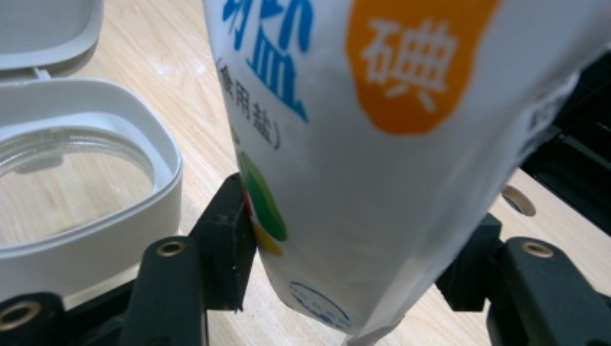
From where the camera is, is point (x=189, y=91) the more distant one compared to point (x=164, y=23)?
A. Yes
B. No
B
Which is the more faraway one, point (x=143, y=38) or point (x=163, y=167)?
A. point (x=143, y=38)
B. point (x=163, y=167)
A
How much is the distance from point (x=164, y=23) to point (x=189, y=91)?
A. 9.1 centimetres
B. 6.0 centimetres
C. 13.7 centimetres
C
How far are point (x=460, y=303) and point (x=46, y=289) from each other?
A. 12.4 centimetres
B. 6.5 centimetres
A
Please give distance of point (x=143, y=38) from point (x=554, y=218).
A. 93.9 centimetres
B. 53.7 centimetres
C. 164.2 centimetres
B
What's the depth to point (x=554, y=218)?
A. 19.2 centimetres
B. 38.9 centimetres
B
How far is point (x=460, y=303) from where the picture was taken?
A. 5.6 centimetres
B. 11.3 centimetres
C. 7.9 centimetres
C
what is distance of point (x=46, y=289) to the camera
A. 4.7 centimetres
B. 9.9 centimetres
C. 2.3 centimetres
B
